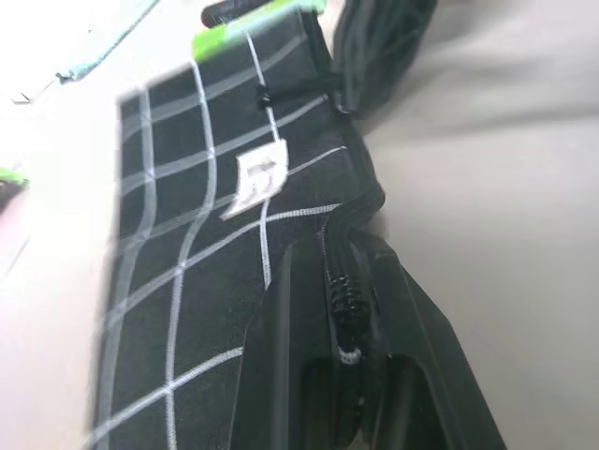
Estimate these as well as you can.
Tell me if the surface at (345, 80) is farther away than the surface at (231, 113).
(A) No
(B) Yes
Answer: A
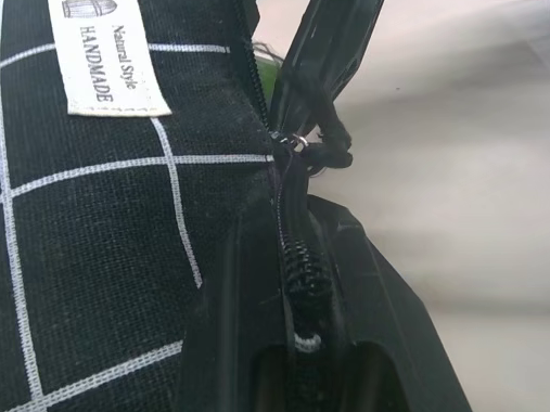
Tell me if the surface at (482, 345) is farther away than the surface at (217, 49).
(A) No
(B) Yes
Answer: B
